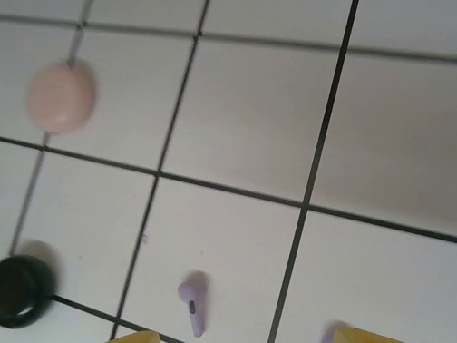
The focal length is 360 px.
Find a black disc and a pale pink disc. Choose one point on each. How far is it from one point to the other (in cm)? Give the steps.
Black disc: at (19, 289), depth: about 23.7 cm
Pale pink disc: at (60, 97), depth: about 24.9 cm
Difference across the image: about 13.3 cm
Depth difference = 24.9 - 23.7 = 1.2 cm
Total distance = sqrt(difference across the image^2 + depth difference^2) = sqrt(13.3^2 + 1.2^2) = 13.4 cm
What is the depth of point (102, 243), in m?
0.243
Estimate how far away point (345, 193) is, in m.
0.207
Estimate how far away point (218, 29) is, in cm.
24.3
